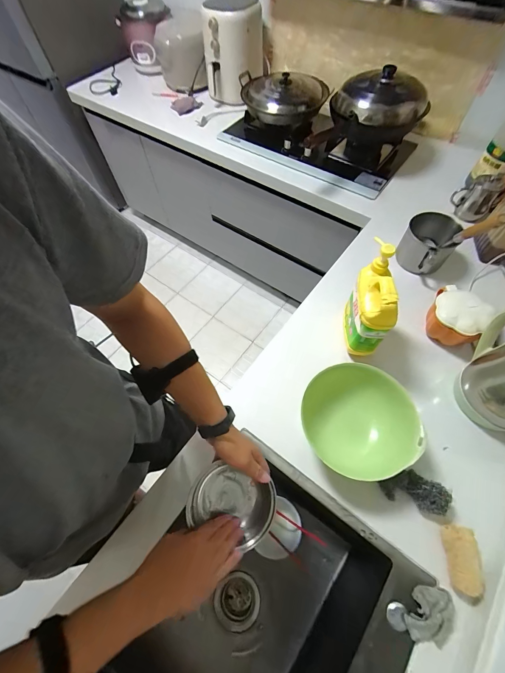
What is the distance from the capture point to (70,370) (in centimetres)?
25.7

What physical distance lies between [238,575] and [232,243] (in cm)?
145.0

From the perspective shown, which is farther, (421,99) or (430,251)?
(421,99)

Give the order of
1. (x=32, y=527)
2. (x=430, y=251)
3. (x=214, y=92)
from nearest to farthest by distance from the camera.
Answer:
(x=32, y=527) → (x=430, y=251) → (x=214, y=92)

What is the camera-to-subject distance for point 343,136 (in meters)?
1.02

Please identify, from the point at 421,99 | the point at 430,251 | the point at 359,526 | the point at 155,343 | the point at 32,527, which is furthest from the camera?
the point at 421,99

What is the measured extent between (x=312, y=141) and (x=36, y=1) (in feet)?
4.47

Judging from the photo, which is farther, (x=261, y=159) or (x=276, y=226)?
(x=276, y=226)

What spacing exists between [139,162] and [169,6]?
62.5 cm

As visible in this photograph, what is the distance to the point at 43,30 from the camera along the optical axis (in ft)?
4.05

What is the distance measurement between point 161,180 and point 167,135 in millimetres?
356

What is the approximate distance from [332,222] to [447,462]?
2.882ft

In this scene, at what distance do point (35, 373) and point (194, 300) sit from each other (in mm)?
1532

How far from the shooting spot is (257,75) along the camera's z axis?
118.1 centimetres

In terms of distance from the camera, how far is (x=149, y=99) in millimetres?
1352

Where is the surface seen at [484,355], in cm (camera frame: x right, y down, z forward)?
(50.3, 4.2, 62.0)

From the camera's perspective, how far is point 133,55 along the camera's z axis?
1341 mm

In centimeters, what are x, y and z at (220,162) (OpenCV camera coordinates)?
(-13.4, -70.8, 116.7)

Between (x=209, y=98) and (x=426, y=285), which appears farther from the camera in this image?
(x=209, y=98)

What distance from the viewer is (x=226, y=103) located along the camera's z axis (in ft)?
4.01

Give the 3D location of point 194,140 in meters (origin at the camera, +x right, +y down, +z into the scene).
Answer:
(-0.239, -0.804, 1.173)

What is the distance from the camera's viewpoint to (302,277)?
1494mm

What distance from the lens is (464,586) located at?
0.47 meters
